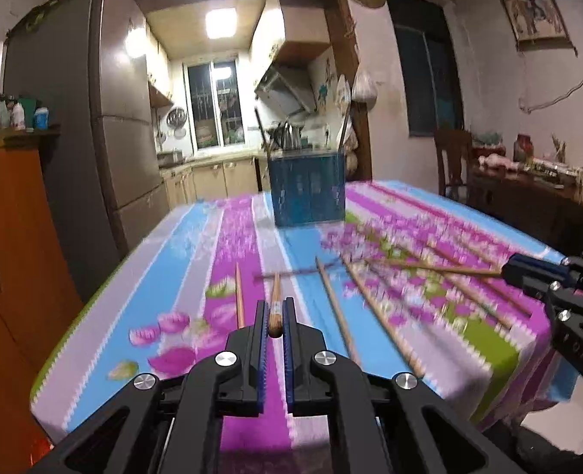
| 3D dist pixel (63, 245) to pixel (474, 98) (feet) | 10 |
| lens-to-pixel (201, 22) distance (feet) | 7 |
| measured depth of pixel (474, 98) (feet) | 6 |
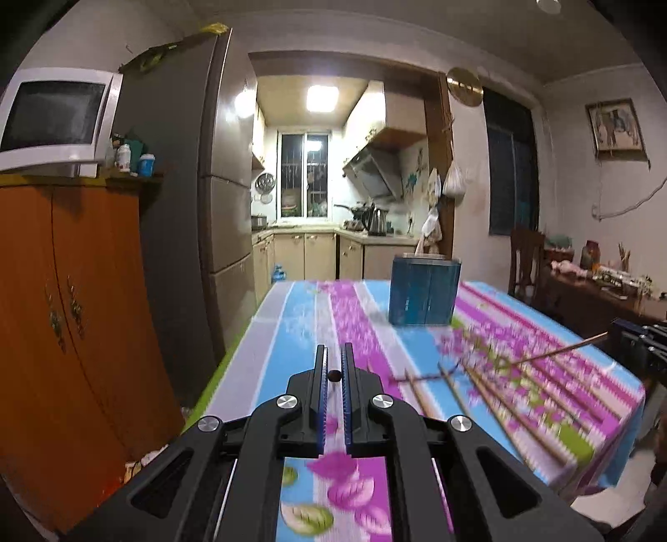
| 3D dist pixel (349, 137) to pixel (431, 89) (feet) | 5 |
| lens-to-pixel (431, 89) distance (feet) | 5 |
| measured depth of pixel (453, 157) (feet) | 5 |
